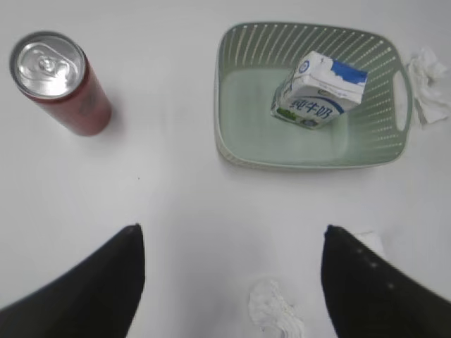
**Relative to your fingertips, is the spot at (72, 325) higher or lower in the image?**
In the image, the spot at (72, 325) appears lower than the fingertips.

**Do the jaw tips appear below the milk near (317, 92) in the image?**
Yes.

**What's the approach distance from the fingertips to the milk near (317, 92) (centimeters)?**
Close to 26.6 centimeters.

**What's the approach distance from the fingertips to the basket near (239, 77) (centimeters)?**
Close to 36.8 centimeters.

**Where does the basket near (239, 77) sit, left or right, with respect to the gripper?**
Going by the photo, right.

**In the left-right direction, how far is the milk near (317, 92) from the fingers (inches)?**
That's 3.6 inches right.

